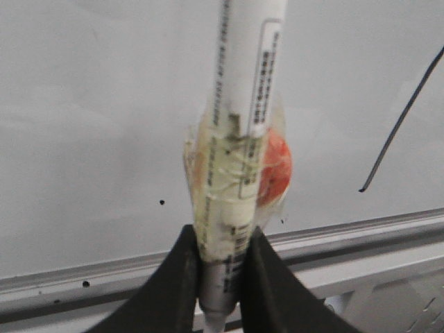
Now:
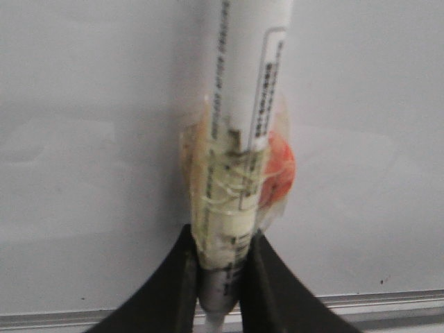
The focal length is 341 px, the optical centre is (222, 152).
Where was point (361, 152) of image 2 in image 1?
hidden
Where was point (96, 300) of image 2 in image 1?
[10, 266]
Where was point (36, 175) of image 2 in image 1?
out of view
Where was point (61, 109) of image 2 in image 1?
out of view
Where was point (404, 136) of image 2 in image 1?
hidden
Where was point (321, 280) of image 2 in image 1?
hidden
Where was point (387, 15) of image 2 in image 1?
out of view
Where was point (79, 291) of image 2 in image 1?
out of view
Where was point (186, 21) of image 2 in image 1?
out of view
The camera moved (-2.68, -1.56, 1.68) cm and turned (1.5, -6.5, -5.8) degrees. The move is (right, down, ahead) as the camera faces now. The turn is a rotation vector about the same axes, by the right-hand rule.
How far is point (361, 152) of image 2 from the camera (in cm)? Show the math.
In image 1: hidden, so can't triangulate
Estimated depth ≈ 11.6 cm
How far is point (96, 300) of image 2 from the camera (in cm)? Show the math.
In image 1: (10, 266)
Lens distortion: small
Corrected for the turn = (10, 266) rotated by (-1.5, 6.5, 5.8) degrees = (49, 250)
Parallax in y = 250 - 300 = -50 px
Pixels from centre = 250 - 152 = 98 px
Depth = (focal length × move down - pixels from centre × move ahead) / parallax = (341 × (-1.56) - 98 × 1.68) / (-50) = (-531.96 - 164.64) / (-50) = -696.6 / (-50) = 13.9 cm
